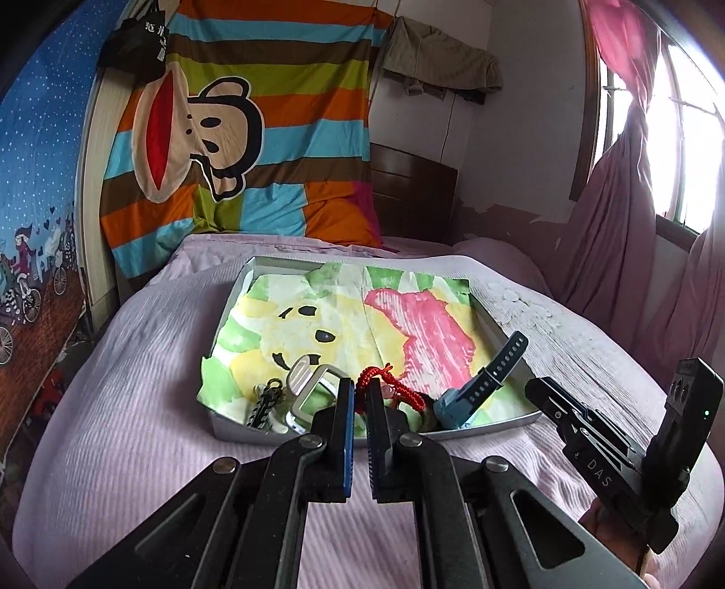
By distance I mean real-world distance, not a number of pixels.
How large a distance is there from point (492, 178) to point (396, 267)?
52.88 inches

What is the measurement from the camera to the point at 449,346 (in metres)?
0.349

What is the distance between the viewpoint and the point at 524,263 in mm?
1058

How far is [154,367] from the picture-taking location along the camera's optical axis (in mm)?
190

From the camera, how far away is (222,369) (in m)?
0.203

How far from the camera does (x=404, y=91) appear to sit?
125.7 centimetres

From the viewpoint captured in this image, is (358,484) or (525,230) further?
(525,230)

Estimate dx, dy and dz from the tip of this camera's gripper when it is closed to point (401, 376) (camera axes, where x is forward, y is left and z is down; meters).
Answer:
(0.154, -0.045, 0.028)

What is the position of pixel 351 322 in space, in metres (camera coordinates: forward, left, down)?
(0.339, 0.008, 0.008)

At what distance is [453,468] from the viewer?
6.2 cm

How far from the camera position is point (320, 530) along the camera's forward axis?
13.4 cm

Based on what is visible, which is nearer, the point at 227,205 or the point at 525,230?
the point at 227,205

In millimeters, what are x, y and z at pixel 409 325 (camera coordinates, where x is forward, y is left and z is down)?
(365, -67, 12)

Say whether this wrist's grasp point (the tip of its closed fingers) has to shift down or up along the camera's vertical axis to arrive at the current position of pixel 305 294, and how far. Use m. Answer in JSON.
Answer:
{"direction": "up", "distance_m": 0.062}

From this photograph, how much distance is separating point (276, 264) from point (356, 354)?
16.6cm

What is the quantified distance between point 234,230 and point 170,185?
0.344 m

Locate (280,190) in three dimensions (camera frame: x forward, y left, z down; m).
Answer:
(1.085, 0.334, -0.540)

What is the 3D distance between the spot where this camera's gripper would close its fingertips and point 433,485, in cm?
7.7

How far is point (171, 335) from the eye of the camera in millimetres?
238

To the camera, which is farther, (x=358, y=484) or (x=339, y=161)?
(x=339, y=161)

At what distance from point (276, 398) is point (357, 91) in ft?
5.114

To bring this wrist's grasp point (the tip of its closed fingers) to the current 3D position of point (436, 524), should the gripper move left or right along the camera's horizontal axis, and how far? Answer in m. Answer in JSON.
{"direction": "right", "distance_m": 0.016}

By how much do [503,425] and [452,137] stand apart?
1816 mm

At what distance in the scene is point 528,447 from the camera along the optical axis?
22.0 cm

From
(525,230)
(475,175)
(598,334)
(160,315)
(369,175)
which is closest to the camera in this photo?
(160,315)

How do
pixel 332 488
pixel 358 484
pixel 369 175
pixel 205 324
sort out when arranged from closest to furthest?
pixel 332 488
pixel 358 484
pixel 205 324
pixel 369 175

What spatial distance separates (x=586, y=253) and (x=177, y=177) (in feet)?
5.321
